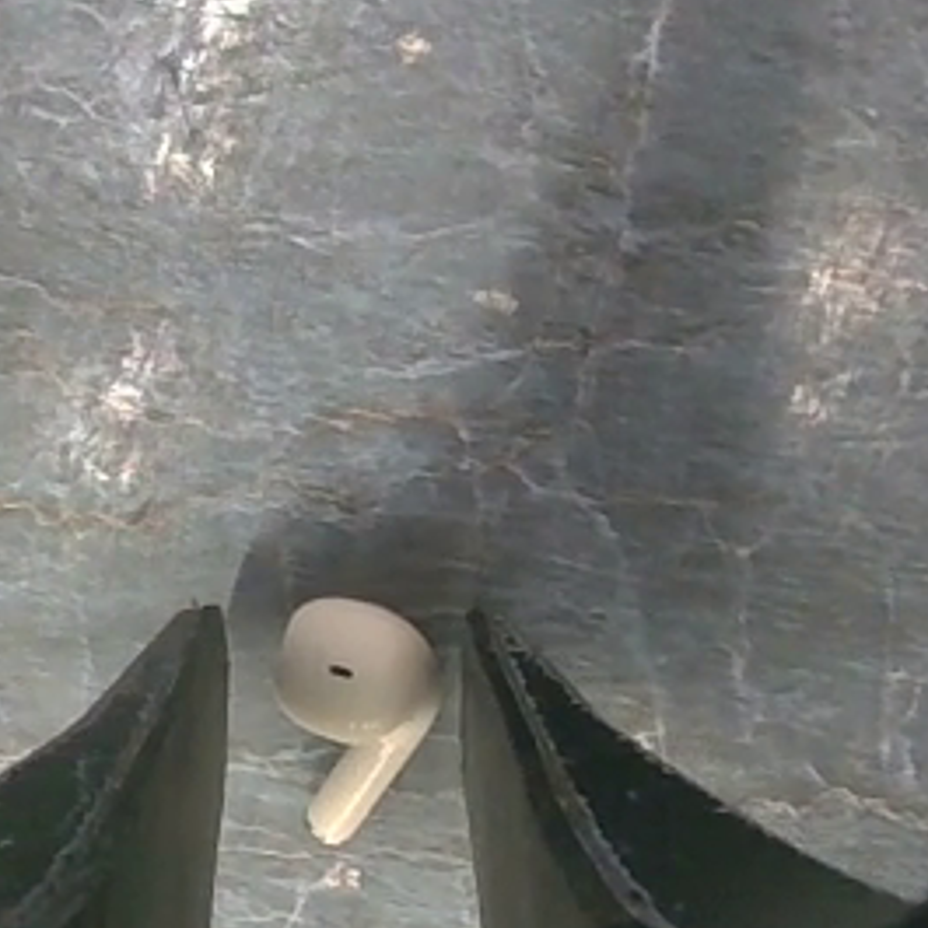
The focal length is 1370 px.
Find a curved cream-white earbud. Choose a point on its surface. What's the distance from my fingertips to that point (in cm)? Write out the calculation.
Where the fingertips would meet: at (343, 649), depth ≈ 14.9 cm
Curved cream-white earbud: at (355, 674), depth ≈ 14.4 cm
Ahead = object depth - fingertip depth = 14.4 - 14.9 = -0.5 cm
Right of the fingertips ≈ 0.1 cm
Down from the fingertips ≈ 0.2 cm
Straight-line distance = √(ahead² + right² + down²) = √((-0.5)² + 0.1² + 0.2²) = 0.5 cm
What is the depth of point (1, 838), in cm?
8.7
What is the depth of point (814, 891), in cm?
7.5
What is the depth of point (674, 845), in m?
0.084
